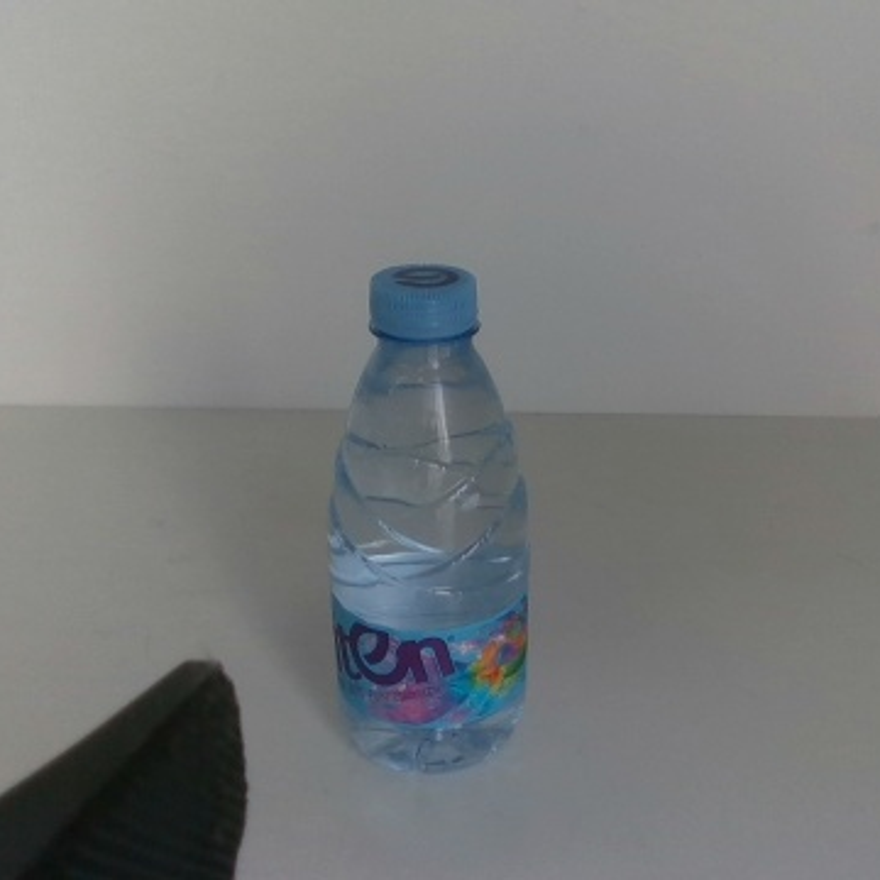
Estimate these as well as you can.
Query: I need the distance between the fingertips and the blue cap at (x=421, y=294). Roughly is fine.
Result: 22 centimetres
